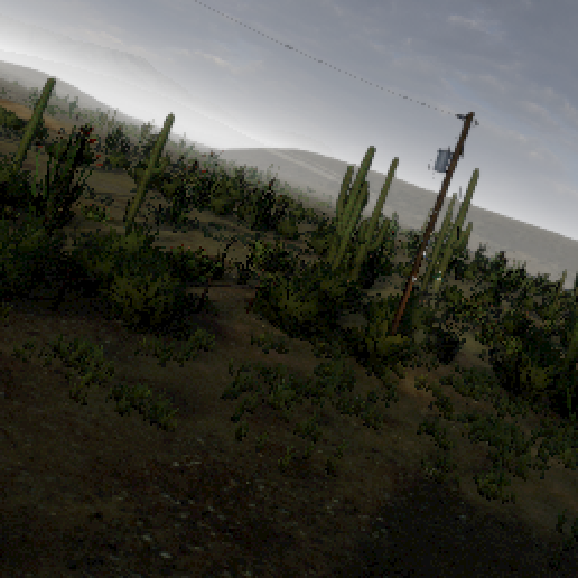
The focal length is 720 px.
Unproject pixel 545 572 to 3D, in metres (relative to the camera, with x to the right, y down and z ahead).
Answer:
(4.20, 4.43, 12.05)

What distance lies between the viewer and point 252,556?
9.82 meters

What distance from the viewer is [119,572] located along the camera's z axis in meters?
8.59

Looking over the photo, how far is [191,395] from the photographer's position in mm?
14669

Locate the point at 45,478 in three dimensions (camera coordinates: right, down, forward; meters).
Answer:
(-2.78, 2.13, 10.09)

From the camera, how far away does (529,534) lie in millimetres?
13475

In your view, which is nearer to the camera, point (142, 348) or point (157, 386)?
point (157, 386)

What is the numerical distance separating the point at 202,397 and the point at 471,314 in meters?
32.9

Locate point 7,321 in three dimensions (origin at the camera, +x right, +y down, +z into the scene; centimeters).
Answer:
(-482, 39, 1441)

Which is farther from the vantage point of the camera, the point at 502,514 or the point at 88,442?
the point at 502,514

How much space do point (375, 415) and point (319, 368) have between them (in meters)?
2.99

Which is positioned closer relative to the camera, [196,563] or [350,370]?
[196,563]

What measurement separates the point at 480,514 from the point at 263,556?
5.36 meters

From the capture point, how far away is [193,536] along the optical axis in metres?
9.82

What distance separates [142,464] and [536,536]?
7.09 metres

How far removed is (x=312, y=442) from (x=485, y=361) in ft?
63.4

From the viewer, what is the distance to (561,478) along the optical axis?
17635 millimetres

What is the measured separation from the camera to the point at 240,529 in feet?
34.1

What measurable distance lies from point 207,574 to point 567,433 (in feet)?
50.8

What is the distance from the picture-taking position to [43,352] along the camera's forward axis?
13.9 m

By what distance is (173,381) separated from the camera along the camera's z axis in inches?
589

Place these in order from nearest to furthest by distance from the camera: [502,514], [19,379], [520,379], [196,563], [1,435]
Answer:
[196,563], [1,435], [19,379], [502,514], [520,379]

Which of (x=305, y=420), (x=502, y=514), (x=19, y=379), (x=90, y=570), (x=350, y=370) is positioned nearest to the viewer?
(x=90, y=570)
